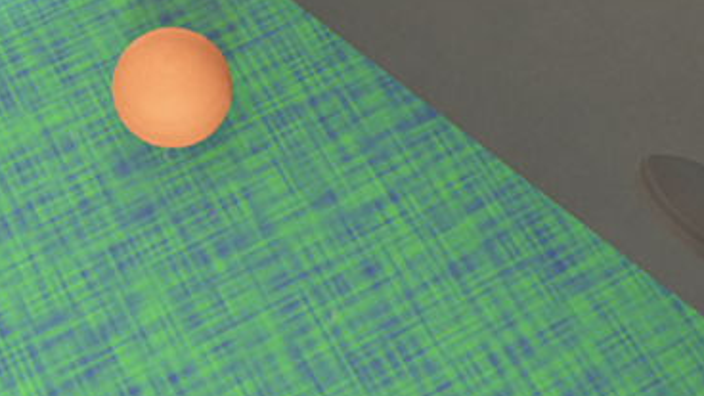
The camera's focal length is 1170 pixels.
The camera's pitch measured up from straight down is 21°.
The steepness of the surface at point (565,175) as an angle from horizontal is 90°.
